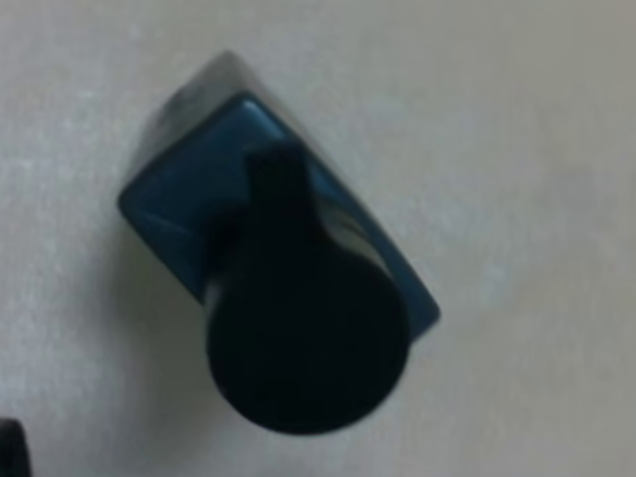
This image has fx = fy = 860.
If you stretched a string from the black bottle at x=305, y=312 straight to point x=555, y=87, how long would it be? Tell me briefly.

I get 0.167 m.

Nearer to camera: point x=605, y=9, or the black bottle at x=305, y=312? Tell me briefly.

I'd say the black bottle at x=305, y=312.

Which one is closer up, point x=316, y=387 or point x=555, y=87? Tell me briefly.

Point x=316, y=387, I think.

What distance is point x=135, y=382 from the camera at? Tell me briefly.

I'd say 0.272 m.

Tell me which of point x=157, y=430 and point x=319, y=258 is more distant from the lens. Tell me briefly.

It's point x=157, y=430.

Give the depth of point x=458, y=197 relative to the camera. Tell me briefly.

I'd estimate 0.270 m.

How much distance lies between point x=319, y=258 and point x=135, y=382, point to point? Tell me briefly.

~0.163 m

